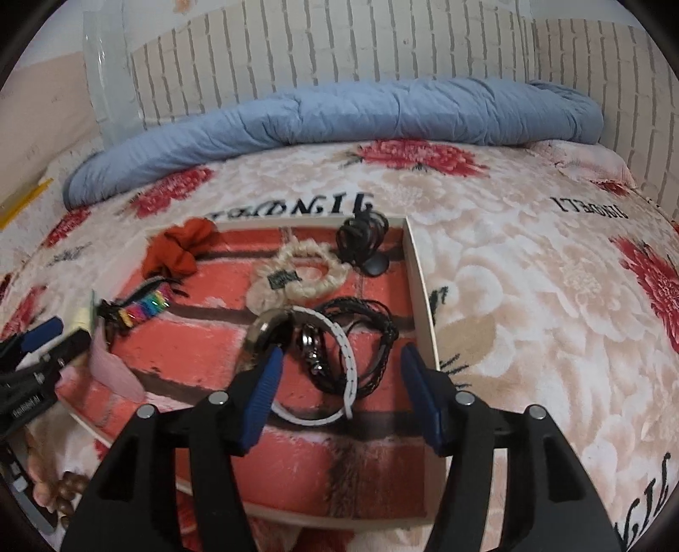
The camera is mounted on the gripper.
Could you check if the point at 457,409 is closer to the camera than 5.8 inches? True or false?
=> True
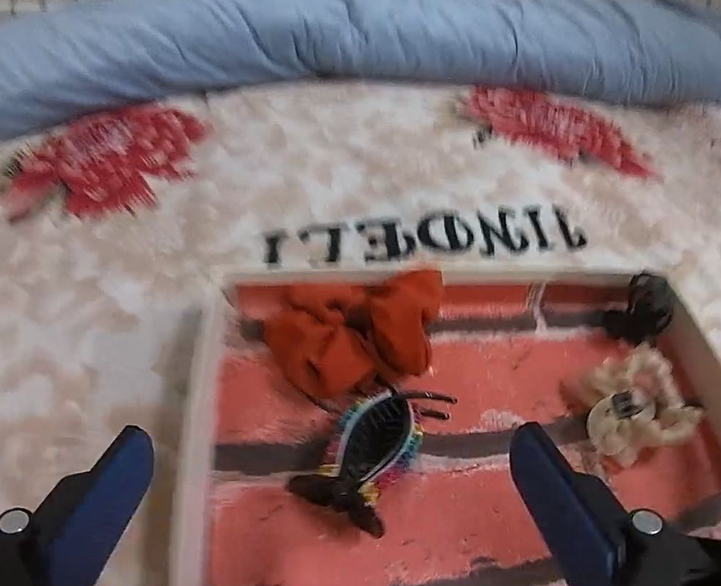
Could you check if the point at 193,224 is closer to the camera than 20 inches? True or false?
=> True
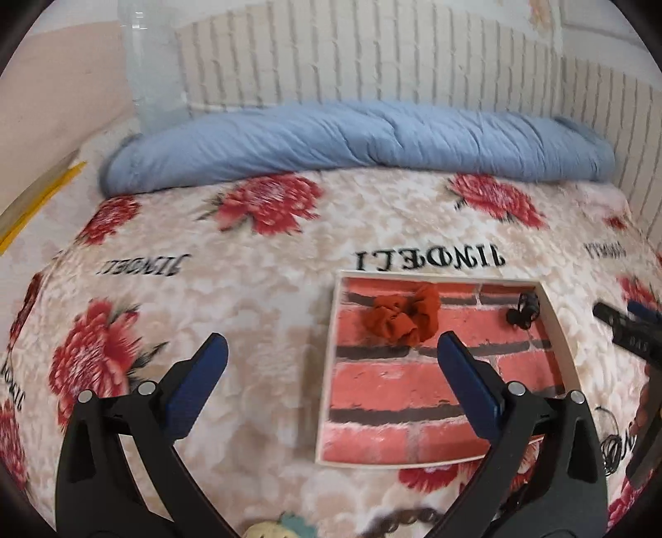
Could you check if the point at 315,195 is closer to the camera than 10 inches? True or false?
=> False
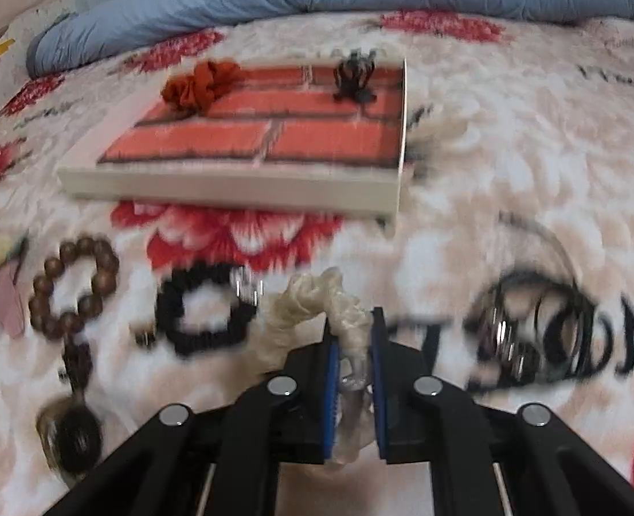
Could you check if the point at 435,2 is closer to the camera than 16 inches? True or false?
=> False
